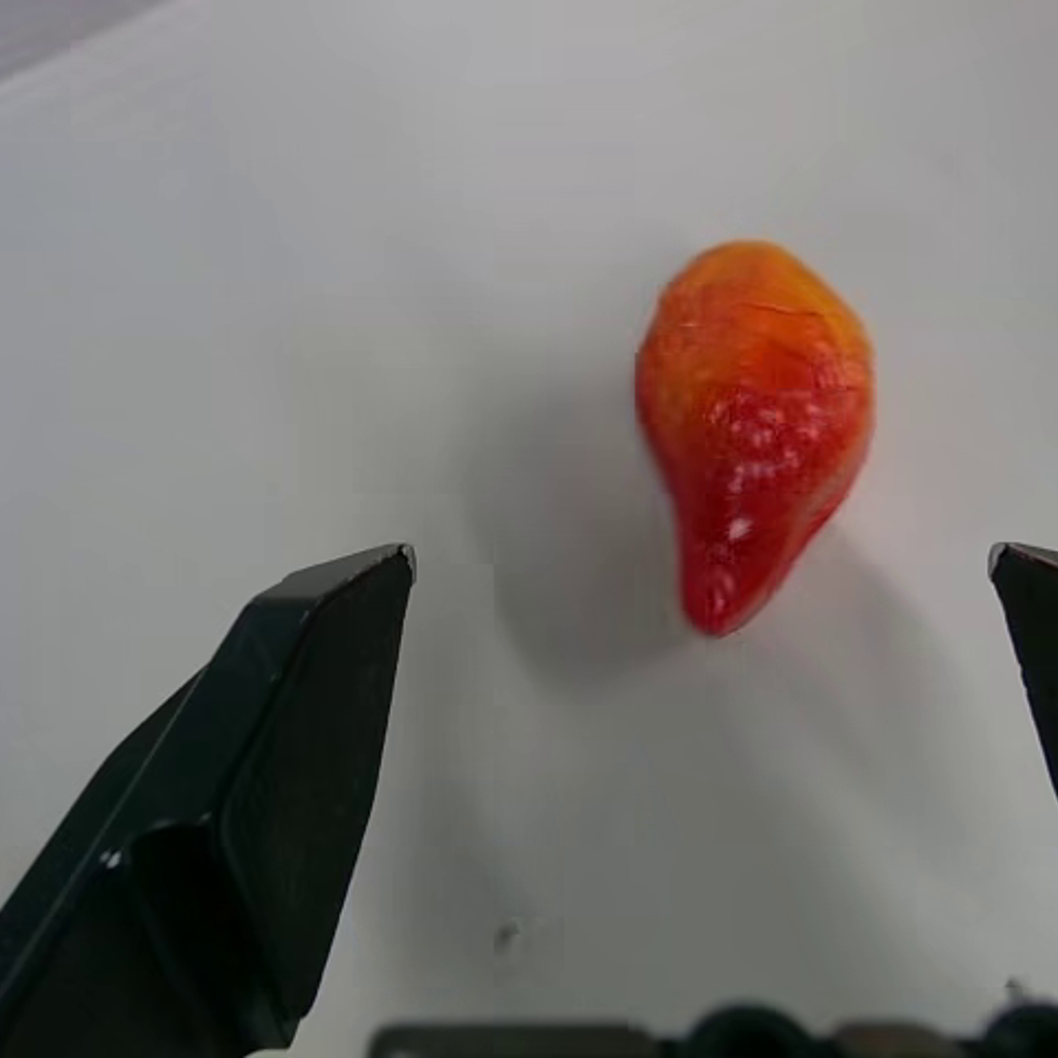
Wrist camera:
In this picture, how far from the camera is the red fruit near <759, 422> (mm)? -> 145 mm.
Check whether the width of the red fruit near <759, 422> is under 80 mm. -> Yes.
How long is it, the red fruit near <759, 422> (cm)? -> 6.1 cm.
